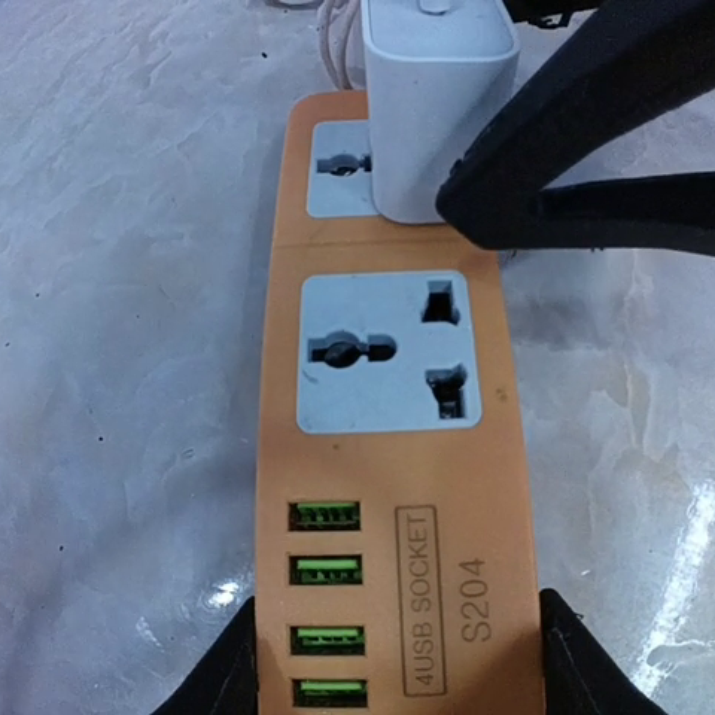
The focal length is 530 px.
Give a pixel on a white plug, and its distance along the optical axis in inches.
(429,105), 3in
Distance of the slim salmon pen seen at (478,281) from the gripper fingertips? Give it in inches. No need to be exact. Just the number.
Can't see any slim salmon pen.
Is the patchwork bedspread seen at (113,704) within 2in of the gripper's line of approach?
Not visible.
